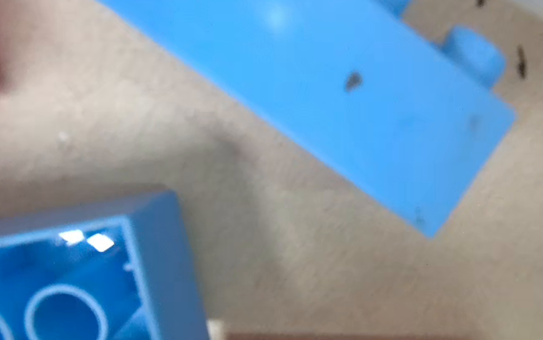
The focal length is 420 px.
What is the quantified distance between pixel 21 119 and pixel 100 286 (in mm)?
38

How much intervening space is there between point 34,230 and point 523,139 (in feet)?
0.293

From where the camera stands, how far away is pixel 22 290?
0.083 m

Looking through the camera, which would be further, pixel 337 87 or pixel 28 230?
pixel 28 230

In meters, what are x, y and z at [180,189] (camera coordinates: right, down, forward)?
(-0.018, 0.004, 0.092)

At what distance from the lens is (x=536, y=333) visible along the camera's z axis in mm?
84

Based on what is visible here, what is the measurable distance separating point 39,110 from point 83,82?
0.42 inches

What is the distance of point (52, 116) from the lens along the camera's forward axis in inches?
3.69

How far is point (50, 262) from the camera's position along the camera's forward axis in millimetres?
91

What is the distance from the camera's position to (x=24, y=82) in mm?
93

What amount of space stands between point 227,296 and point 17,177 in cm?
4.8

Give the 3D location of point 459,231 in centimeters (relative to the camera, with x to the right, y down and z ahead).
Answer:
(4.0, 1.2, 8.4)

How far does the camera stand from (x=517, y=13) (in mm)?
76

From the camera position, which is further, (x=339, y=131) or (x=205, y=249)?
(x=205, y=249)

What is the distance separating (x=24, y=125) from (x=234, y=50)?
0.195 feet

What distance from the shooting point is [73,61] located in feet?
0.299

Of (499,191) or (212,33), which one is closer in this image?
(212,33)

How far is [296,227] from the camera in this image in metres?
0.090

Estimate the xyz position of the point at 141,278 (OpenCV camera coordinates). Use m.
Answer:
(-0.019, 0.016, 0.070)

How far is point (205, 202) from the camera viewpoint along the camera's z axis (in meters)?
0.092

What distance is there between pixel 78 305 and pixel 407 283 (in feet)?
0.210
